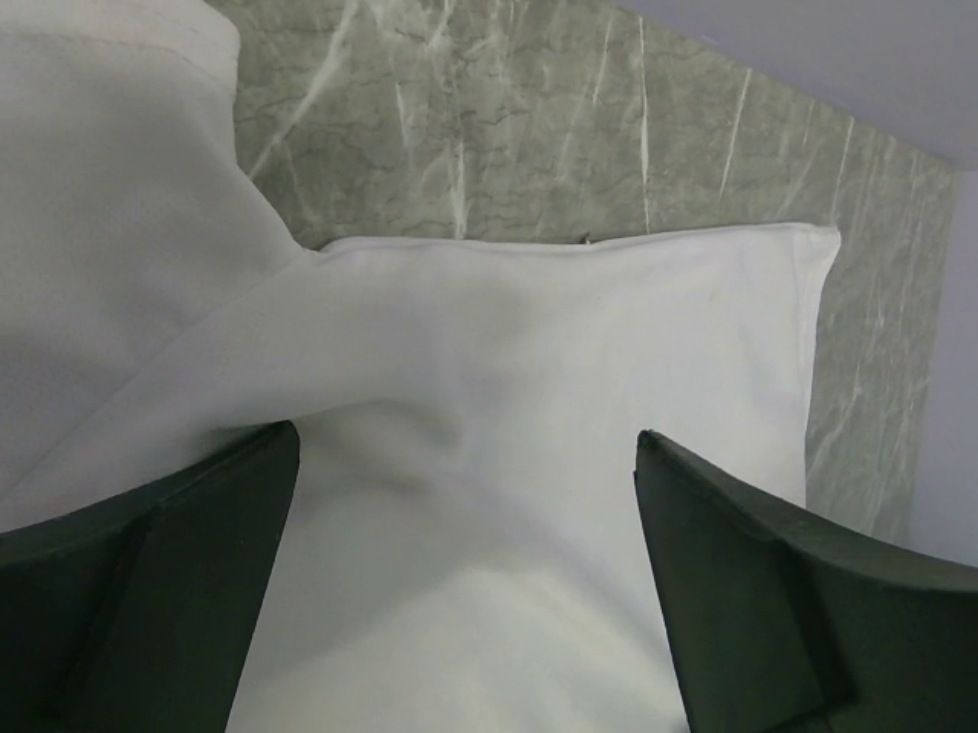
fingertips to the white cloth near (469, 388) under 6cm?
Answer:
yes
